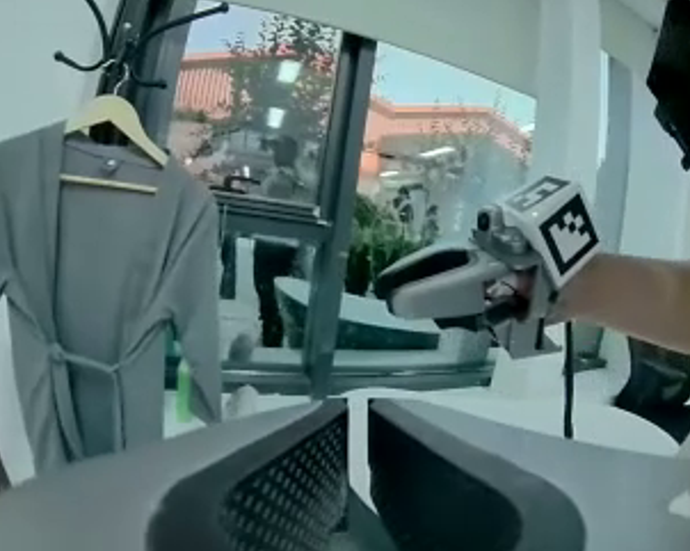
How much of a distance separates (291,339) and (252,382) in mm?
214

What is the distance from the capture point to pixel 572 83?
3.526ft

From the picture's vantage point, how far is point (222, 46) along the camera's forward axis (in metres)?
0.989

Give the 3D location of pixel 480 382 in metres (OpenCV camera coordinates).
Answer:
(0.621, 0.507, 1.514)

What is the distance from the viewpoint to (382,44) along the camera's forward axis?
3.593 ft

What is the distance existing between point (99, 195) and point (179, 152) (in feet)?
1.925

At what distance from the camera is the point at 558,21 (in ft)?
3.556

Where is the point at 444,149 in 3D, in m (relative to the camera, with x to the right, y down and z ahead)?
(0.396, -0.497, 1.278)

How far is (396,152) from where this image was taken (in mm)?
1224

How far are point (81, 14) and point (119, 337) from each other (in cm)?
85.2

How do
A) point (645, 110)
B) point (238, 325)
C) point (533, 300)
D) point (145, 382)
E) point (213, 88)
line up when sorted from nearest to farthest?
point (533, 300) → point (145, 382) → point (213, 88) → point (238, 325) → point (645, 110)

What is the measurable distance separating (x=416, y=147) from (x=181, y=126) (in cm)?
85.1

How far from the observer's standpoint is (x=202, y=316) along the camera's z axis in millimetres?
682

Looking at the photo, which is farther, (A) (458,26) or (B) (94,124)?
(A) (458,26)

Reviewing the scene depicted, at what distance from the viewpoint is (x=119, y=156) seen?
536mm

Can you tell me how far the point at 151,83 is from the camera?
0.627 metres

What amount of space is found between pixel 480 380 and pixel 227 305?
1151mm

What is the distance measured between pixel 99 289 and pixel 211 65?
85.1 cm

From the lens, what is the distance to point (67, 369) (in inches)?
20.93

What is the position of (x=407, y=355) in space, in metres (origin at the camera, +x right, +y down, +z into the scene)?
(0.286, 0.372, 1.566)

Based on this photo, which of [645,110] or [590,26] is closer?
[590,26]

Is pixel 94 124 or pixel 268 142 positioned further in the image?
pixel 268 142

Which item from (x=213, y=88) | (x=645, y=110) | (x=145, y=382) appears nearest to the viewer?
(x=145, y=382)
